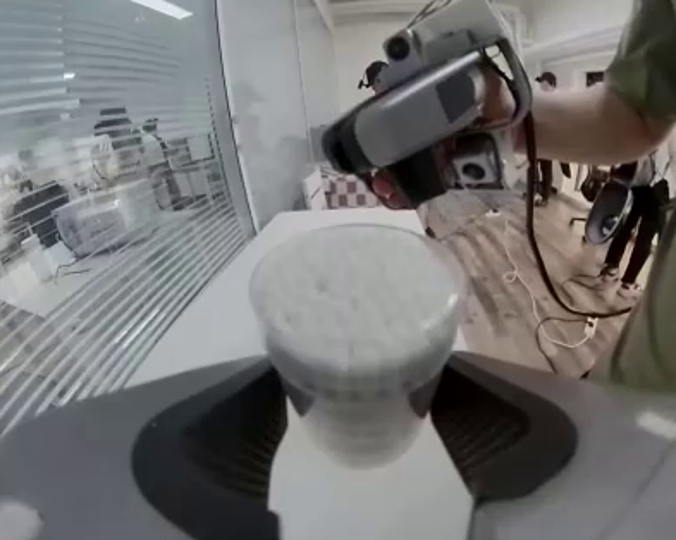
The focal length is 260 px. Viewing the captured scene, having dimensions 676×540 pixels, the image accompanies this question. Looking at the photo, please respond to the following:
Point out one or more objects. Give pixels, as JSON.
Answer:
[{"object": "container", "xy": [358, 327]}]

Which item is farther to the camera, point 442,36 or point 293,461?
point 293,461

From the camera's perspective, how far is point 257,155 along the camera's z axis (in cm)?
93.9

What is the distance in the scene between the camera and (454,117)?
10.2cm

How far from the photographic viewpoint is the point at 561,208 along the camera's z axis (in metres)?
2.560

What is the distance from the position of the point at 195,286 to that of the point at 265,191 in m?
0.548

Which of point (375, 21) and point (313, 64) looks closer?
point (313, 64)

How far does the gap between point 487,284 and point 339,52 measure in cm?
366.2

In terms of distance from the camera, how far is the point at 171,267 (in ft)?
1.833

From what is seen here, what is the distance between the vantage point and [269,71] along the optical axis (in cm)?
98.2

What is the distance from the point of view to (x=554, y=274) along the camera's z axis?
1.617 metres

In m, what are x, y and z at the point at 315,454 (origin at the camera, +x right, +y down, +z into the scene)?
(-0.030, 0.240, 0.307)

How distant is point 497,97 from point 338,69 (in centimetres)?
406.1

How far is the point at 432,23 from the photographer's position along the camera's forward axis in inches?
4.72

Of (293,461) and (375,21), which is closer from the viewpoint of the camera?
(293,461)

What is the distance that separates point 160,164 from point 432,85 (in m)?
0.635

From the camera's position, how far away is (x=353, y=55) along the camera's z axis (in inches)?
117.20

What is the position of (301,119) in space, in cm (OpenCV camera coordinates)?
(-24.6, -97.5, 150.4)
